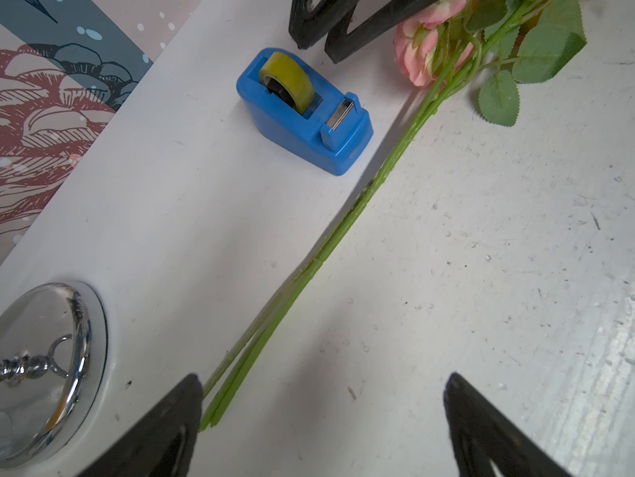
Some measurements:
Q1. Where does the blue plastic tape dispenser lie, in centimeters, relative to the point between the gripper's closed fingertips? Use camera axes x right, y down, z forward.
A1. (-0.2, -13.5, 12.2)

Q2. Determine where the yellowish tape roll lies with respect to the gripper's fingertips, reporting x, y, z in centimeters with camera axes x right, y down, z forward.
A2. (-3.0, -16.7, 11.0)

